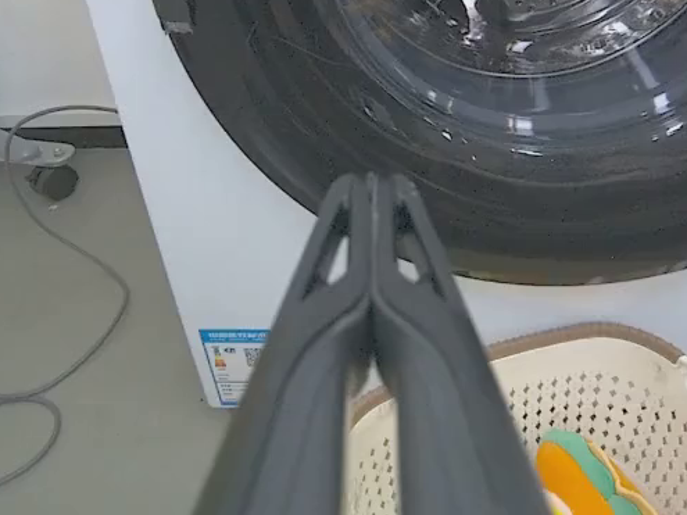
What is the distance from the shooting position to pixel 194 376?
2.559ft

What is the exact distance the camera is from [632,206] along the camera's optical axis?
1.482 feet

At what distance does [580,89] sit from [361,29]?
6.43 inches

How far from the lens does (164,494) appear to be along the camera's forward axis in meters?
0.682

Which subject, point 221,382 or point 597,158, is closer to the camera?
point 597,158

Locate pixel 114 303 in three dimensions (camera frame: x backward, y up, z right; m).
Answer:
(-0.886, -0.055, -0.287)

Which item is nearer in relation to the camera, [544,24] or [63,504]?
[544,24]

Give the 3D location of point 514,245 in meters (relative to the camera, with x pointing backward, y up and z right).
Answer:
(-0.480, 0.009, 0.120)

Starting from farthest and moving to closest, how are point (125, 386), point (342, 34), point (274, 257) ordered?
point (125, 386) > point (274, 257) > point (342, 34)

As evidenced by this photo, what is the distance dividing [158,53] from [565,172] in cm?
28.5

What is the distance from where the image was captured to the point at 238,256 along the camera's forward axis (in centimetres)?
55.9

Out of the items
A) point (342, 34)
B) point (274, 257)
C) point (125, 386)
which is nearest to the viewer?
point (342, 34)

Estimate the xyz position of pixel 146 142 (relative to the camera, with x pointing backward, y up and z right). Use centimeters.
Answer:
(-49.2, 8.3, -14.3)

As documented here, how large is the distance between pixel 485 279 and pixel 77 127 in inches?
33.96

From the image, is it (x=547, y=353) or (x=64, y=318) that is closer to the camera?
(x=547, y=353)

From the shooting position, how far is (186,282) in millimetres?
585

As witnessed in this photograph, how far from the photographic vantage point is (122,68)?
0.453 meters

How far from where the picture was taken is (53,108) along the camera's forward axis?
111.6 cm

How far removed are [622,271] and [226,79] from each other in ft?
0.995

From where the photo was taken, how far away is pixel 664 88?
0.444m

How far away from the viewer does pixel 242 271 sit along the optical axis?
570 mm

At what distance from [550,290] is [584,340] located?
0.177ft

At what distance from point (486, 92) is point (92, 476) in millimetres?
528
